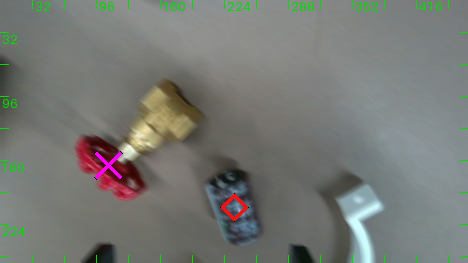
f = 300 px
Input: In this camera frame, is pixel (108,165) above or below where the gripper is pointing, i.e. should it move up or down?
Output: I'd say up.
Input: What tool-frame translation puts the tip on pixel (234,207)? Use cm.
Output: About 1.9 centimeters to the right, 1.9 centimeters up and 4.0 centimeters forward.
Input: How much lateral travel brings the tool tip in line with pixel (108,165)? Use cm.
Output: 5.9 centimeters to the left or so.
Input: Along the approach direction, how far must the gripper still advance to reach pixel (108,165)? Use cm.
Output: 2.6 centimeters more.
